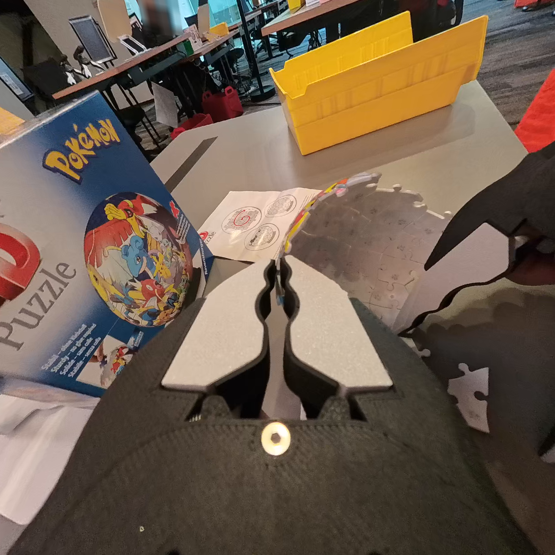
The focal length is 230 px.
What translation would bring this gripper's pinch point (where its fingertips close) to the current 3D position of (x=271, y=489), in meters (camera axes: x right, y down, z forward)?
(-0.001, 0.049, -0.101)

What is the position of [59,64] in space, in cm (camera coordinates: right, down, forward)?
(-167.8, -164.5, 179.4)

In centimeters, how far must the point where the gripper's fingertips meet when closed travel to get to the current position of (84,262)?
12.8

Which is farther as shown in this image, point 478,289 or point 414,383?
point 478,289

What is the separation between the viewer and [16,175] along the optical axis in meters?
0.12

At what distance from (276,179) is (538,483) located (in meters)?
0.42

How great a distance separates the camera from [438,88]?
0.36 meters

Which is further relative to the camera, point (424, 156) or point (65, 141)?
point (424, 156)

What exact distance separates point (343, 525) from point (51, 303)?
0.565 feet

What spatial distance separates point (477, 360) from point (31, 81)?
3.25 m

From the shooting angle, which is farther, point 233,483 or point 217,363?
point 217,363

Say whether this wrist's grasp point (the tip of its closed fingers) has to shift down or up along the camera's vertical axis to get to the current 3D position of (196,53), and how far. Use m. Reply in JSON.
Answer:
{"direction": "up", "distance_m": 2.318}

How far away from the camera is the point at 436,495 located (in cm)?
4.1

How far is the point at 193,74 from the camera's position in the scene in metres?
2.67

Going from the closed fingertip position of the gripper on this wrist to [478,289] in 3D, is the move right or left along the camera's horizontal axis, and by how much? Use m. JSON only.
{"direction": "right", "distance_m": 0.169}

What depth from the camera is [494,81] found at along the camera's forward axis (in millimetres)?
1816

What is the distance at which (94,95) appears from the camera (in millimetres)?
174

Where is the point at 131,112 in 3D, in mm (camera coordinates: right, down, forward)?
(-1446, -1638, 2313)

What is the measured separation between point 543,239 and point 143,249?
26.7 centimetres

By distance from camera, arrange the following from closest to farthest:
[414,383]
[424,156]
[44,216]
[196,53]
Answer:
[414,383], [44,216], [424,156], [196,53]

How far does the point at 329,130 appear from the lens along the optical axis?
0.39m

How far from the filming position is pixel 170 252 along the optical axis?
23.4 centimetres

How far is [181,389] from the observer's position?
63mm

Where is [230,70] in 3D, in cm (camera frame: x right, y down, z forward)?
(-67.8, -299.1, 336.3)

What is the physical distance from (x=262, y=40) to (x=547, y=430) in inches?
268.34

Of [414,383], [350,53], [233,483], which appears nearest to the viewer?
[233,483]

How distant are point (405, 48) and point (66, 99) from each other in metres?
2.67
